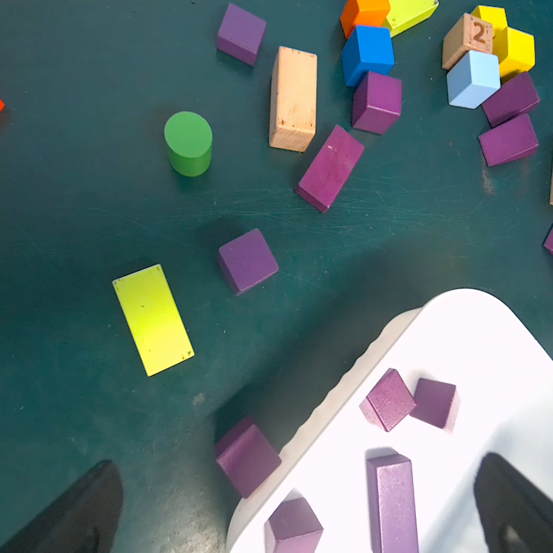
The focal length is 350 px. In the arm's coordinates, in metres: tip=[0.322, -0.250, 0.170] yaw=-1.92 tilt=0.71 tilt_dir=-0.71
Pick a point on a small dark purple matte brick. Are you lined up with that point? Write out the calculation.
Small dark purple matte brick: at (246, 455)
Spot straight below the gripper: (233, 384)
Gap right in the picture ≈ 0.006 m
Gap up in the picture ≈ -0.034 m
Picture right, in the arm's axes = (cos(yaw), sin(yaw)) = (cos(-1.92), sin(-1.92)) = (-0.342, -0.940)
Picture up, in the arm's axes = (-sin(yaw), cos(yaw)) = (0.940, -0.342)
Move = gap right × picture right + gap up × picture up = 0.006 × (-0.342, -0.940) + (-0.034) × (0.940, -0.342) = (-0.034, 0.006) m
Goal = tip + move = (0.322, -0.250) + (-0.034, 0.006) = (0.288, -0.244) m
Length of the move = √((-0.034)² + 0.006²) = 0.035 m
Lined up (within 0.02 m)? 0.035 ≥ 0.02, so no
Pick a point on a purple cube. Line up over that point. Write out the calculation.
Purple cube: at (242, 28)
Spot straight below the gripper: (233, 384)
Gap right in the picture ≈ -0.002 m
Gap up in the picture ≈ 0.238 m
Picture right, in the arm's axes = (cos(yaw), sin(yaw)) = (cos(-1.92), sin(-1.92)) = (-0.342, -0.940)
Picture up, in the arm's axes = (-sin(yaw), cos(yaw)) = (0.940, -0.342)
Move = gap right × picture right + gap up × picture up = -0.002 × (-0.342, -0.940) + 0.238 × (0.940, -0.342) = (0.224, -0.080) m
Goal = tip + move = (0.322, -0.250) + (0.224, -0.080) = (0.546, -0.330) m
Length of the move = √(0.224² + (-0.080)²) = 0.238 m
Lined up already (within 0.02 m)? 0.238 ≥ 0.02, so no
